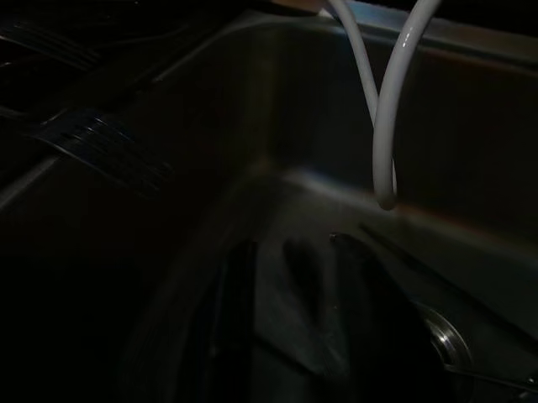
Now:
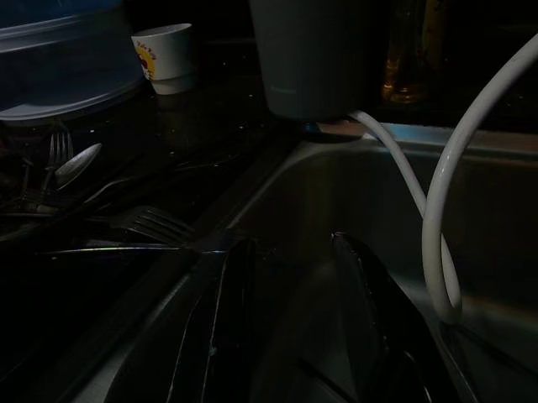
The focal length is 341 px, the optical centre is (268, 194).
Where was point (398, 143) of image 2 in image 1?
[358, 26]
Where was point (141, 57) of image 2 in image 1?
out of view
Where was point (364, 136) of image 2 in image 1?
[320, 13]
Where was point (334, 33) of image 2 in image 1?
out of view
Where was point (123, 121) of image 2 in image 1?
out of view
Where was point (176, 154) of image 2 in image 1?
out of view
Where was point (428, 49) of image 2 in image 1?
out of view
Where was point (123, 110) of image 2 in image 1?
out of view
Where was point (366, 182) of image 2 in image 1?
[316, 68]
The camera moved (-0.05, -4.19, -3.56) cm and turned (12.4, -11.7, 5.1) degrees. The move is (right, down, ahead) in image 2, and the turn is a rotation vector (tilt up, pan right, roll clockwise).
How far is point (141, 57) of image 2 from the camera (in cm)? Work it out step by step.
Same point in image 1: out of view, so can't triangulate
Estimated depth ≈ 47.0 cm
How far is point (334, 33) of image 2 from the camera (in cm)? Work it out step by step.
Same point in image 1: out of view, so can't triangulate
Estimated depth ≈ 30.4 cm
